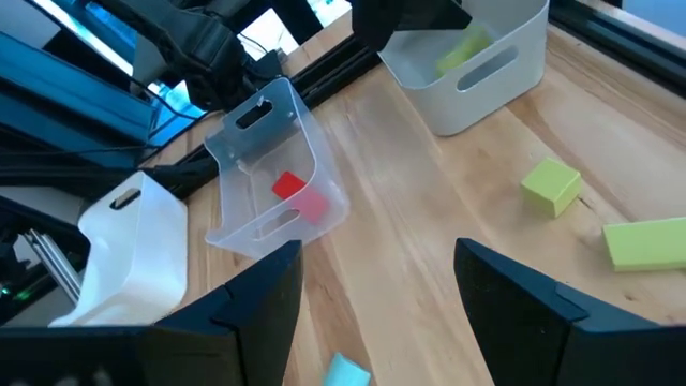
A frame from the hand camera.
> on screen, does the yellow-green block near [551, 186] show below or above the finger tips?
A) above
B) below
A)
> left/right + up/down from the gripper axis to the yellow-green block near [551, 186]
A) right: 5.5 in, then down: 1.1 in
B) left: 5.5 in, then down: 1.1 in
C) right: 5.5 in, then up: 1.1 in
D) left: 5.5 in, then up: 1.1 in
A)
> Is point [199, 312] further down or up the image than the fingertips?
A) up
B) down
B)
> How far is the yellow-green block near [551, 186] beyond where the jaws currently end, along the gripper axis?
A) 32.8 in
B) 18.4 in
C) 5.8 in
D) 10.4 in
C)
